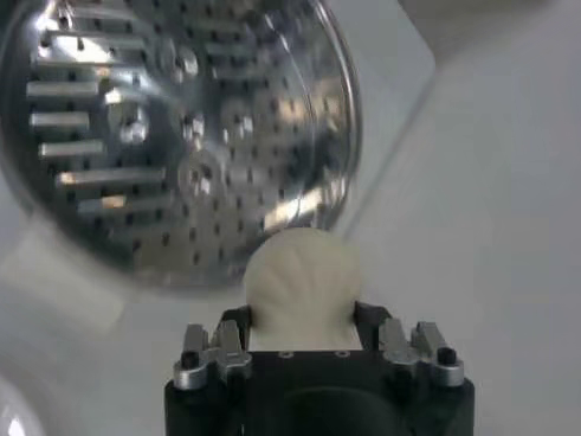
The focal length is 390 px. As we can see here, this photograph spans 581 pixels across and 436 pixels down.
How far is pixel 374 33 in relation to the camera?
2.369 ft

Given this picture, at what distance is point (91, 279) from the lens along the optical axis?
445 millimetres

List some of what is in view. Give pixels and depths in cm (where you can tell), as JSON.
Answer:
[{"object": "perforated tray", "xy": [160, 132], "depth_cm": 36.2}, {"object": "baozi", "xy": [304, 287]}]

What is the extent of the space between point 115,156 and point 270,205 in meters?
0.153

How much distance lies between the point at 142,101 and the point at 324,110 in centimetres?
17.9

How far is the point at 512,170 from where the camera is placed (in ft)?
2.050

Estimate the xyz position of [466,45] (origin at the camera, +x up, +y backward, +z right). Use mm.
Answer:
(303, -690, 310)

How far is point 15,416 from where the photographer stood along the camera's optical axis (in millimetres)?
387

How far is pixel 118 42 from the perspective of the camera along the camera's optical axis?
0.342 metres

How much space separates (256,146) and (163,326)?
258 mm

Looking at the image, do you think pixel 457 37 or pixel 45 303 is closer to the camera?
pixel 45 303

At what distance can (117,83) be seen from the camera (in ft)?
1.124

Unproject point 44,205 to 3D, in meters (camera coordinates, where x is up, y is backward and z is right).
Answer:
(0.010, -0.304, -0.194)

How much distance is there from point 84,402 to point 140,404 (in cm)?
6.4

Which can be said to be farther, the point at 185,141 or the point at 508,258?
the point at 508,258

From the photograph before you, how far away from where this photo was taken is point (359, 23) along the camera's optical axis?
2.298 feet

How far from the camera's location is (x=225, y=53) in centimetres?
39.1

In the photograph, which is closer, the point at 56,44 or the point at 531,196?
the point at 56,44
